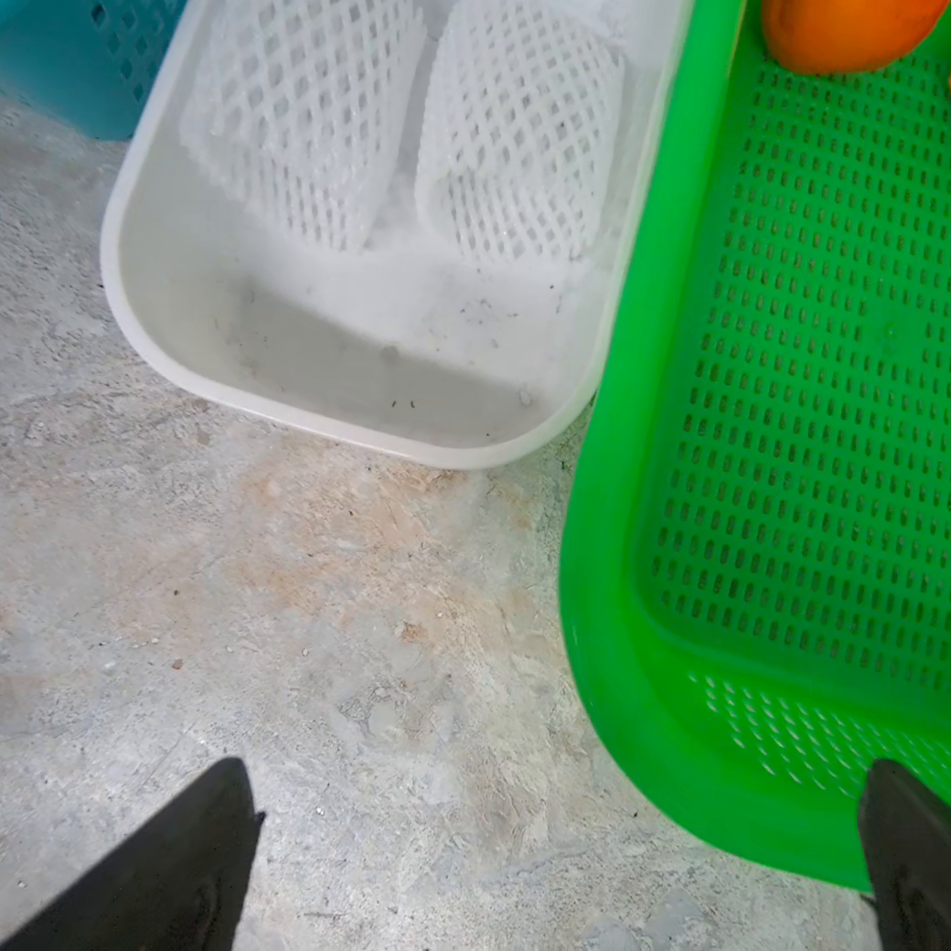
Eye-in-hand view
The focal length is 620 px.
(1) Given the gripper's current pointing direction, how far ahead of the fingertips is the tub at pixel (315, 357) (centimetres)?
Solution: Still 18 cm.
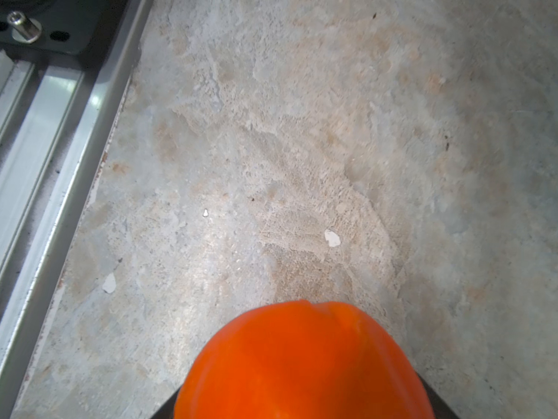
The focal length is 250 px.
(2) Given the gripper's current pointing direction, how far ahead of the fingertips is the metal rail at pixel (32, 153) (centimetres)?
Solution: Still 8 cm.
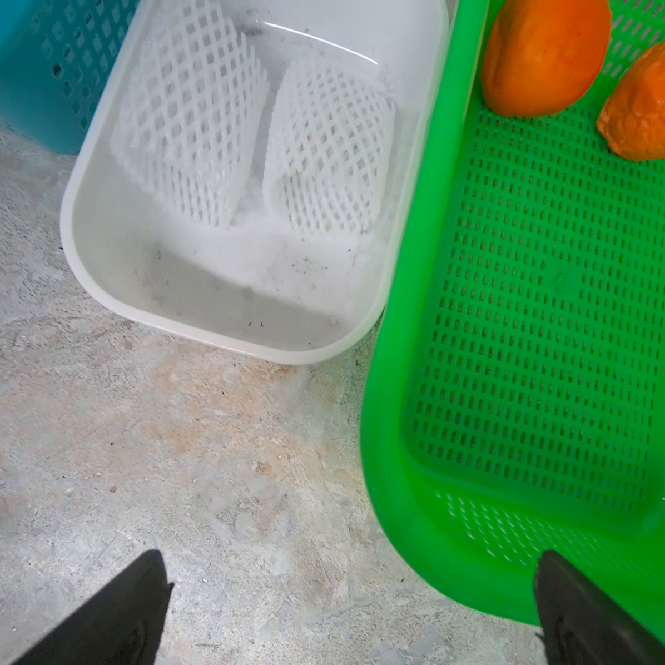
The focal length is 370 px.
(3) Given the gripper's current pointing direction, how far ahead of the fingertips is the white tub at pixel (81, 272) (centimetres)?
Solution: Still 11 cm.
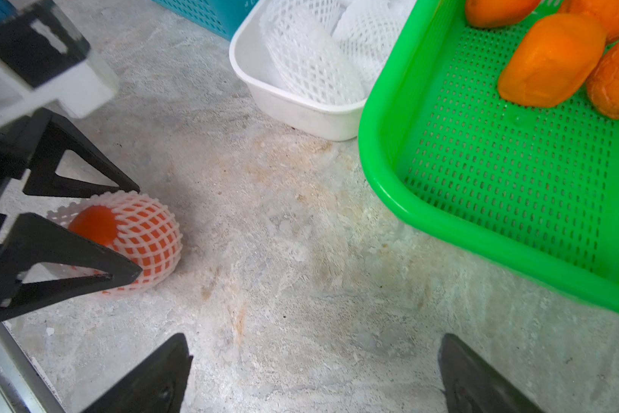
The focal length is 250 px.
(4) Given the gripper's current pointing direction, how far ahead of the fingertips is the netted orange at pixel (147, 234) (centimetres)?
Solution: Still 11 cm.
